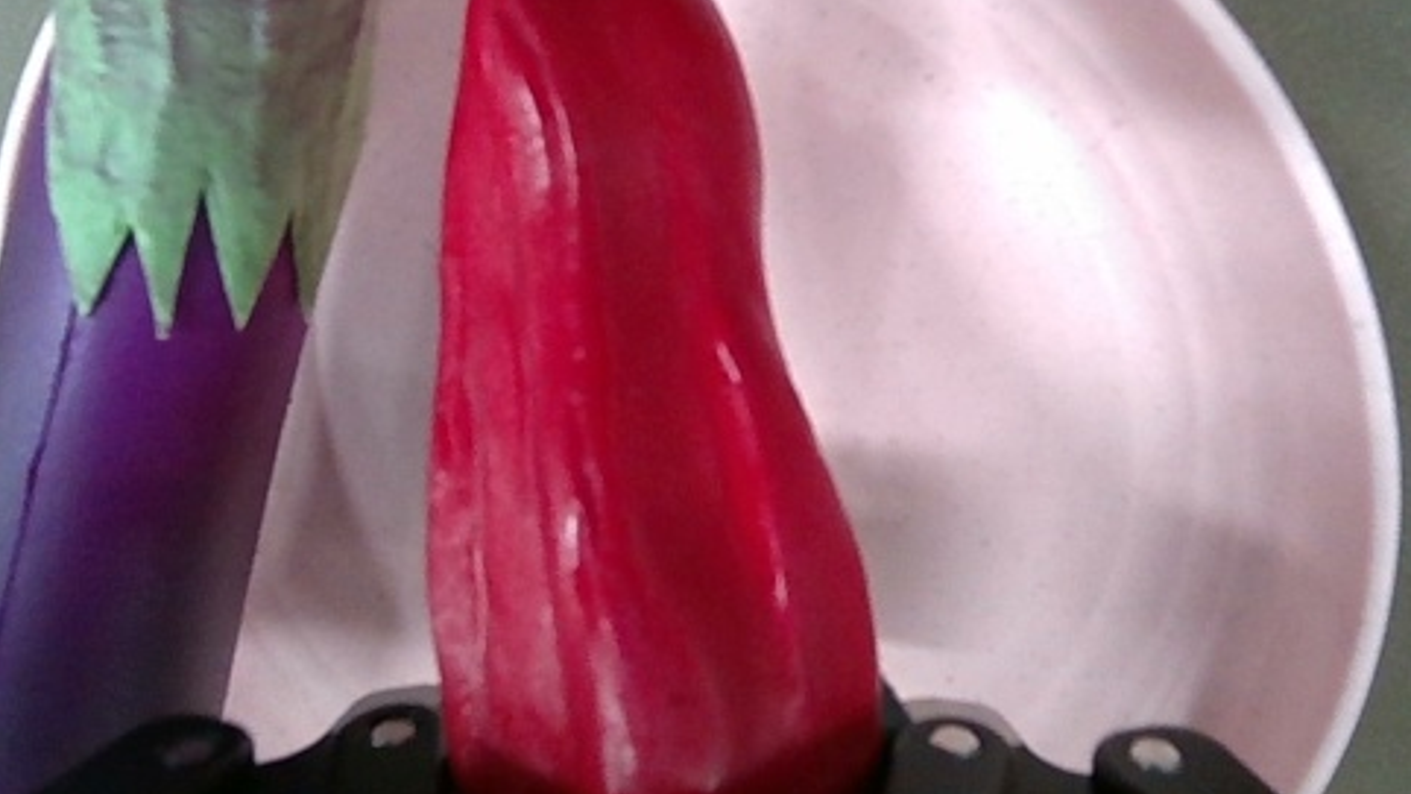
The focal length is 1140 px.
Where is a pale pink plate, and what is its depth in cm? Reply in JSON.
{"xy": [1128, 279], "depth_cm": 14.8}
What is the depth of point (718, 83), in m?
0.118
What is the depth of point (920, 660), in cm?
13.5
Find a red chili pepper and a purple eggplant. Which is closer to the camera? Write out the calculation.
Red chili pepper: pixel (616, 423), depth ≈ 10.3 cm
Purple eggplant: pixel (89, 455), depth ≈ 13.0 cm
Depths: 10.3 < 13.0
Closer to the camera: red chili pepper
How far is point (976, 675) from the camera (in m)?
0.170
